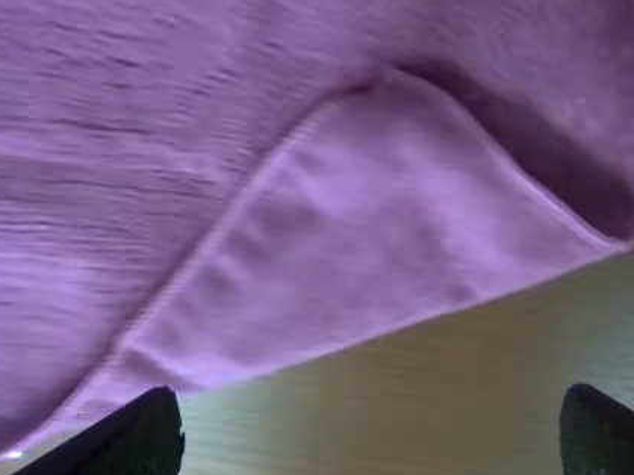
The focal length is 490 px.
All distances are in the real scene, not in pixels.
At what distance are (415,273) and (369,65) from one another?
8.1 cm

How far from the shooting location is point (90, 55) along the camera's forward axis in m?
0.163

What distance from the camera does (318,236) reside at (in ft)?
0.616

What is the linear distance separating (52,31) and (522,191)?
167mm

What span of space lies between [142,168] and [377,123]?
0.272ft

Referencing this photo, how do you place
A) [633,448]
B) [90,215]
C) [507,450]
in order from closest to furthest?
1. [633,448]
2. [90,215]
3. [507,450]

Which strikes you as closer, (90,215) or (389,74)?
(389,74)

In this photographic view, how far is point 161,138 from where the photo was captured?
0.565 feet

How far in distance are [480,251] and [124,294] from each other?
0.459 feet

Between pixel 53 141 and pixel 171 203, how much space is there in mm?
42

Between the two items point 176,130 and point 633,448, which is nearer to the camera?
point 633,448

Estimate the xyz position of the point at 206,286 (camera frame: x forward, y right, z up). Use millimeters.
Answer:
(196, -42, -19)

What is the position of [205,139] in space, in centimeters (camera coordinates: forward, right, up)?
(17.2, -3.8, 3.3)

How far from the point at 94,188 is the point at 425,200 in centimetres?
11.8

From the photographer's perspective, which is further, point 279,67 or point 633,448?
point 279,67

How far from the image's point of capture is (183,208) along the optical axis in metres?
0.183

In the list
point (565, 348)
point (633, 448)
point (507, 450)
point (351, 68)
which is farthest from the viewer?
point (507, 450)

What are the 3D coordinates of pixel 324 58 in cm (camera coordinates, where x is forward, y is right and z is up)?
(16.1, 0.3, 5.9)

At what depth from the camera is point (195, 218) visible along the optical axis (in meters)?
0.184

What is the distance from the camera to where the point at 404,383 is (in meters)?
0.219

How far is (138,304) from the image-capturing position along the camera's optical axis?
0.656 feet

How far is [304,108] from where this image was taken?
16.8 cm

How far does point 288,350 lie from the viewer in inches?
8.20
